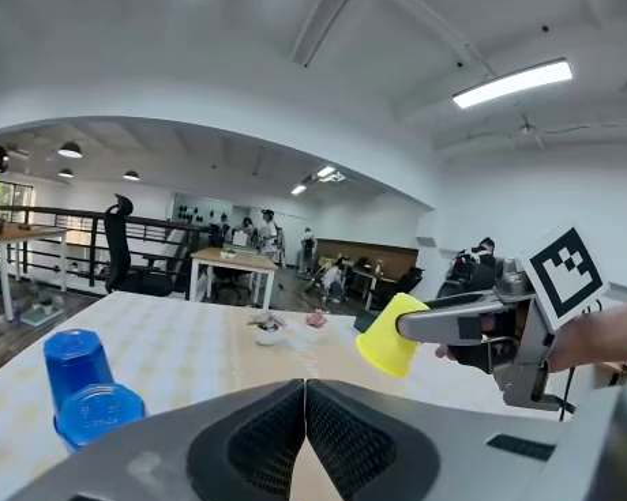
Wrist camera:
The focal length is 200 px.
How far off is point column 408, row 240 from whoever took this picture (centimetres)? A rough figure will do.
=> Around 399 centimetres.
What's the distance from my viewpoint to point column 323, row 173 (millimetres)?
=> Around 4633 millimetres.
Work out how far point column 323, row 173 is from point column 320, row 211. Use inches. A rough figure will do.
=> Around 42 inches.
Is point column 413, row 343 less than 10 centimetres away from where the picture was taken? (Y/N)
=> N.
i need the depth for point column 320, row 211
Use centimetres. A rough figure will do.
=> Around 542 centimetres.
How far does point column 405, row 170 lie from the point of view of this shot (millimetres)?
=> Around 3019 millimetres.
